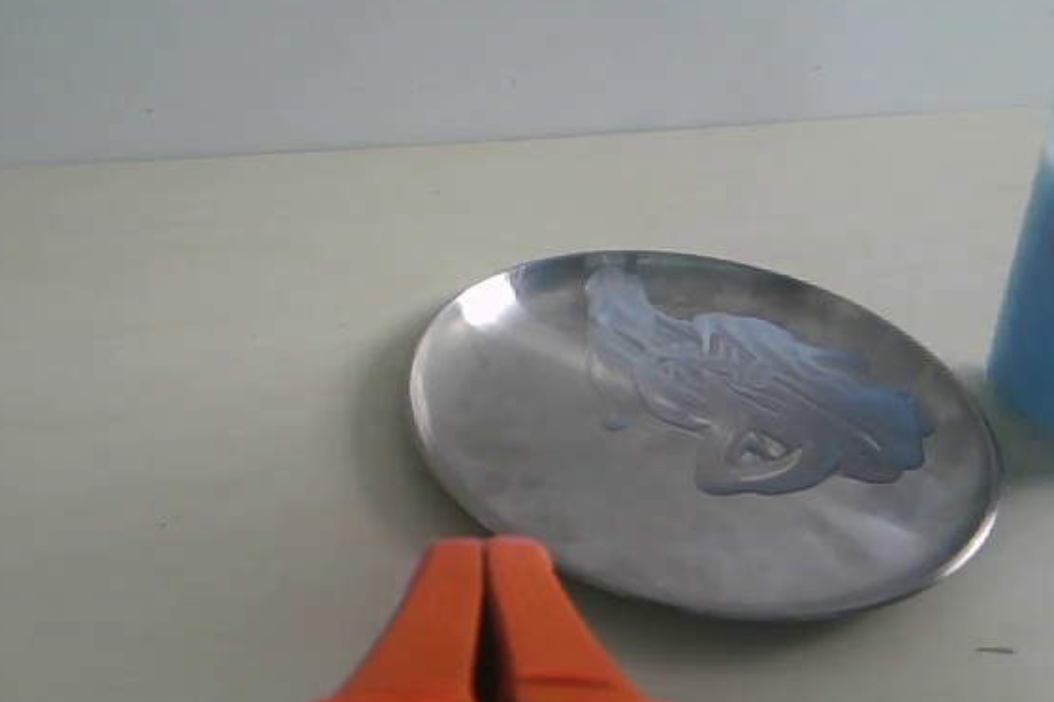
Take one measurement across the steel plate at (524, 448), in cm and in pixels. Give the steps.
True size ≈ 24.7 cm
Edge pixels: (412, 361), (996, 507)
Apparent size = √((996 − 412)² + (507 − 361)²) = 602 px
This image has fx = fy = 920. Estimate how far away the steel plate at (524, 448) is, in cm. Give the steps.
Depth = focal length × true size / apparent size = 920 × 24.7 / 602 = 37.7 cm
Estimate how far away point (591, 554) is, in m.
0.344
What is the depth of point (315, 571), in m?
0.339
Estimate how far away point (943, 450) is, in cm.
38.8
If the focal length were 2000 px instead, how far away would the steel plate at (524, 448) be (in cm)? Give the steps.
Depth = focal length × true size / apparent size = 2000 × 24.7 / 602 = 82.1 cm
